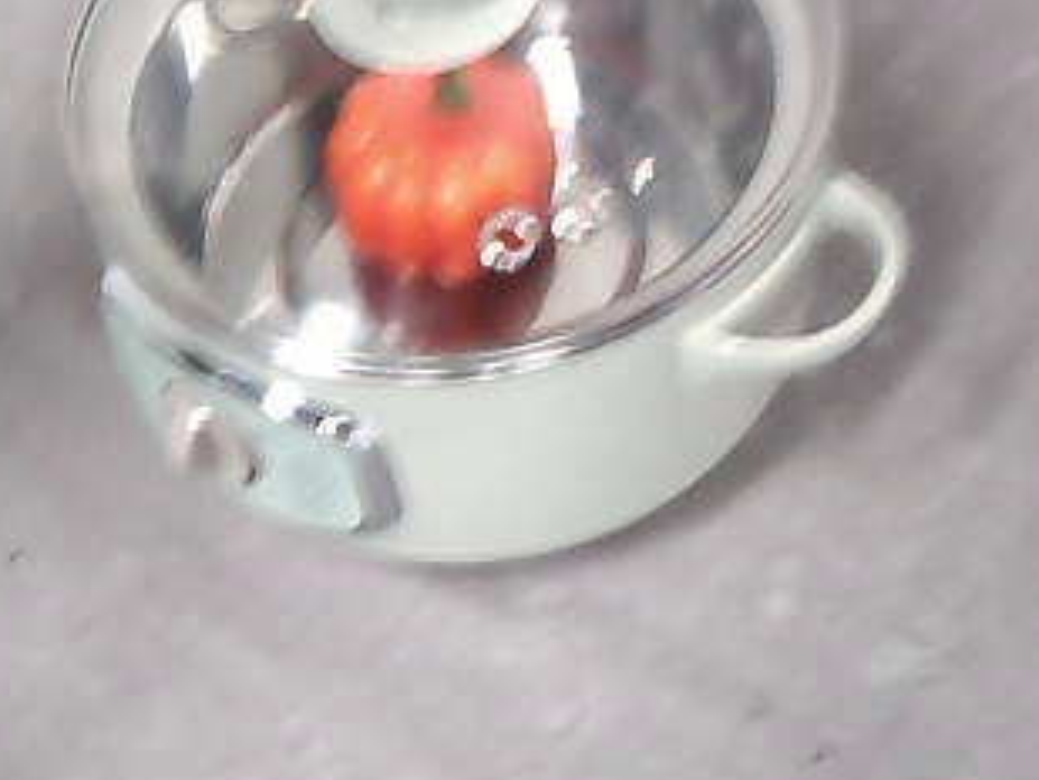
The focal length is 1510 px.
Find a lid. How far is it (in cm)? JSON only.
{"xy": [637, 15], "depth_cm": 53.2}
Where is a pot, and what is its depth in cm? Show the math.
Position in the image: (549, 445)
Endpoints: (101, 284), (844, 58)
Size in the image = √((844 - 101)² + (284 - 58)²) = 777 px
Physical size ≈ 23.6 cm
Depth = focal length · physical size / size in the image = 1510 · 23.6 / 777 = 45.9 cm
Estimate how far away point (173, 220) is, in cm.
52.9
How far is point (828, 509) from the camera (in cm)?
53.7
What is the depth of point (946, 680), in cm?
50.5
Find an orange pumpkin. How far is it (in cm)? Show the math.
Position in the image: (442, 176)
Endpoints: (330, 191), (553, 160)
Size in the image = √((553 - 330)² + (191 - 160)²) = 225 px
Physical size ≈ 7.8 cm
Depth = focal length · physical size / size in the image = 1510 · 7.8 / 225 = 52.3 cm
